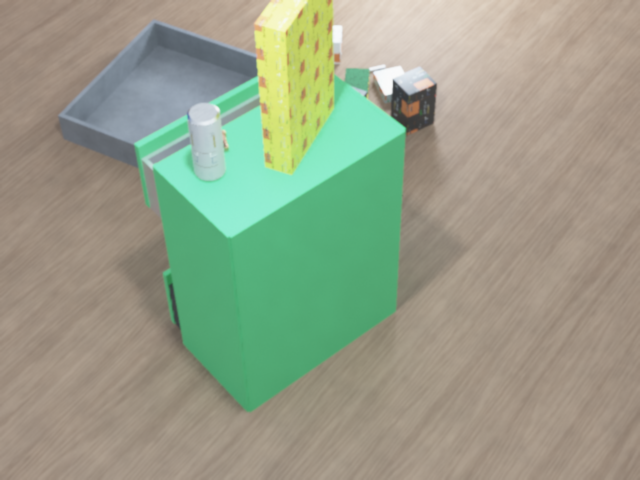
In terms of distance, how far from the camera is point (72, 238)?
8.380ft

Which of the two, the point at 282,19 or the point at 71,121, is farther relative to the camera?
the point at 71,121

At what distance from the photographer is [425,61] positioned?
9.603 feet

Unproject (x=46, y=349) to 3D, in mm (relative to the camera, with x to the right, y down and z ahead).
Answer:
(-552, 221, 2357)

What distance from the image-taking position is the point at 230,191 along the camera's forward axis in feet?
6.347

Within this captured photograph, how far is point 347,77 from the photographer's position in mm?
2832

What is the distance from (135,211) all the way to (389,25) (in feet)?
2.875

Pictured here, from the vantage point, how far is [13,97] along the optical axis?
9.392 ft

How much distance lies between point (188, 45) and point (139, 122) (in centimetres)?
26.6

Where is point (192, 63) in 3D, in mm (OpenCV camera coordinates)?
(-320, -443, 2932)

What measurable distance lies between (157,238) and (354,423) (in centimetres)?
63.6

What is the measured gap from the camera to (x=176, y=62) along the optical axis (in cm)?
293.5

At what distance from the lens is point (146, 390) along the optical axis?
2.288 meters

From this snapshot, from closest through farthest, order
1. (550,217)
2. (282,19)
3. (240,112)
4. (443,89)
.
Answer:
(282,19), (240,112), (550,217), (443,89)

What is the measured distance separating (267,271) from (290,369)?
1.070 ft

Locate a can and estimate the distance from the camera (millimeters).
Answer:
(206, 141), 1877 millimeters

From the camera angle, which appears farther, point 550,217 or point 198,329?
point 550,217

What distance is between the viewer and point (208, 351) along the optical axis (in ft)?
7.389
